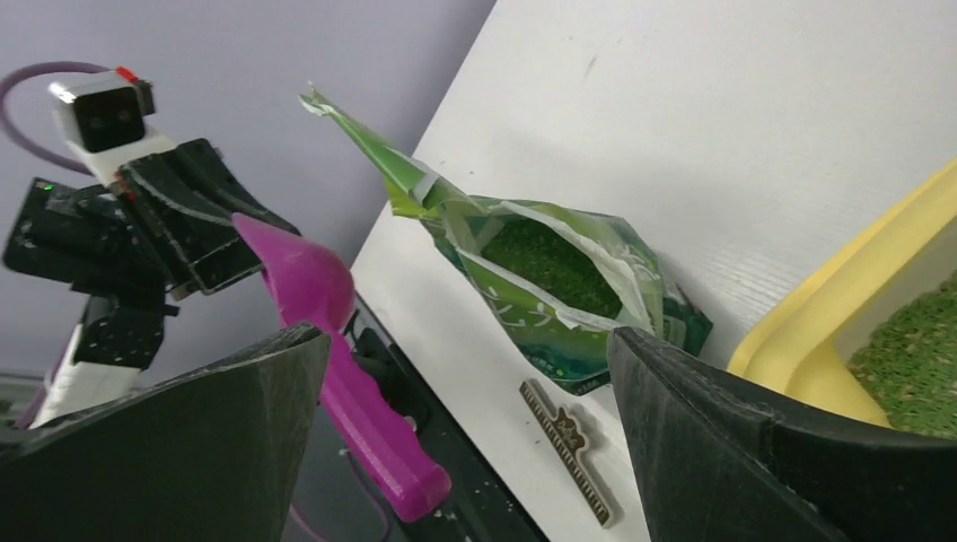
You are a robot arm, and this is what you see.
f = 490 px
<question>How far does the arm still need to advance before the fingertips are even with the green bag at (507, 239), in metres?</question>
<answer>0.124 m</answer>
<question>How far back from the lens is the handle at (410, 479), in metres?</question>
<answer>0.179 m</answer>
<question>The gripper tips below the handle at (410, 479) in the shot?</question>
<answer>No</answer>
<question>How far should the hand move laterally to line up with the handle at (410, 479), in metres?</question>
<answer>Left: 0.021 m</answer>
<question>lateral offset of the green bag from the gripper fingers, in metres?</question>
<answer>Right: 0.022 m</answer>
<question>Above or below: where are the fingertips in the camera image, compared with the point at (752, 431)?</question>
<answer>Above</answer>
